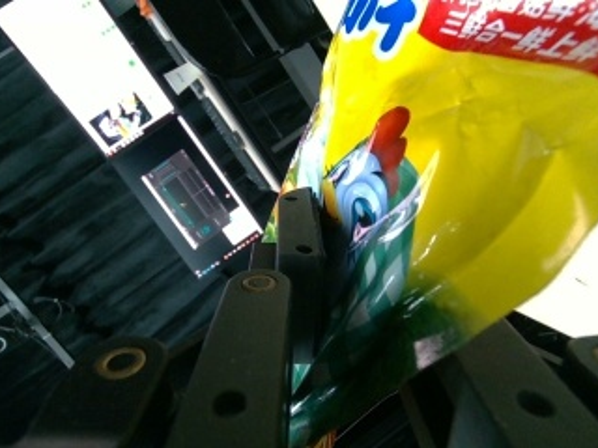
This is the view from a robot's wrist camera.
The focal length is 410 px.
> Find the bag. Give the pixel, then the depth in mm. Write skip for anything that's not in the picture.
x=483, y=187, 61 millimeters
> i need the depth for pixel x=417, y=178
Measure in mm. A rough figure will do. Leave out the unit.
72
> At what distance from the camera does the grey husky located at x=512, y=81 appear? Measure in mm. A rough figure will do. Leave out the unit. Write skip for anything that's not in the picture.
skip
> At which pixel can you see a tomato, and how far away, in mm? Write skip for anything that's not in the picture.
skip
